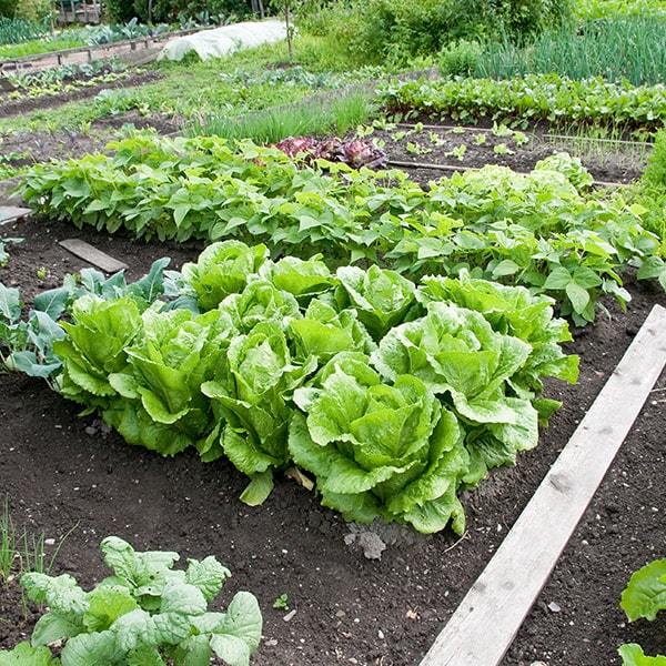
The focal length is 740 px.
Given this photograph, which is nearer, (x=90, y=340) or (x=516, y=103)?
(x=90, y=340)

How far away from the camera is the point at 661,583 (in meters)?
1.83

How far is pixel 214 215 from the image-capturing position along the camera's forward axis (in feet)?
13.0

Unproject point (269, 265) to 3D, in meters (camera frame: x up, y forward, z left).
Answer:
(0.25, 2.80, 0.24)

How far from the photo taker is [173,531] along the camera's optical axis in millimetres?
2221

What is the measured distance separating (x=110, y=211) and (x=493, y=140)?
337 cm

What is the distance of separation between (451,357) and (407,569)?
0.62 meters

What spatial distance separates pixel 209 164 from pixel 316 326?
246 cm

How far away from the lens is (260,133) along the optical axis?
5.39 m

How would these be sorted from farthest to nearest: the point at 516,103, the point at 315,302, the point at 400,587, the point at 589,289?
the point at 516,103 → the point at 589,289 → the point at 315,302 → the point at 400,587

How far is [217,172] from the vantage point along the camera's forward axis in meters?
4.22

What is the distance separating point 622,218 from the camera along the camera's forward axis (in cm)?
353

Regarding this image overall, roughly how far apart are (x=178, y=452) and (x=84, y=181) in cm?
249

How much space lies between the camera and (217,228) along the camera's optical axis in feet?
12.6

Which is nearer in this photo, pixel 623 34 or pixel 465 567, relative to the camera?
pixel 465 567

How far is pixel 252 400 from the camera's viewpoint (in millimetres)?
2180

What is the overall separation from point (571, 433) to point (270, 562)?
1205mm

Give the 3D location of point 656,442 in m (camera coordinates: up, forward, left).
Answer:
(-0.39, 2.62, -1.15)

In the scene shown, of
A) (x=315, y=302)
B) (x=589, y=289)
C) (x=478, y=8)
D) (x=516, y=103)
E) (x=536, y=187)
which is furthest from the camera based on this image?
(x=478, y=8)

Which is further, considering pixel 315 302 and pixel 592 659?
pixel 315 302

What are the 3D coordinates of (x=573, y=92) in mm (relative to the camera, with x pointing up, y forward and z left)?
(2073, 6367, -2073)

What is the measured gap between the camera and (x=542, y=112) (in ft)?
21.1

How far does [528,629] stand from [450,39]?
943 centimetres
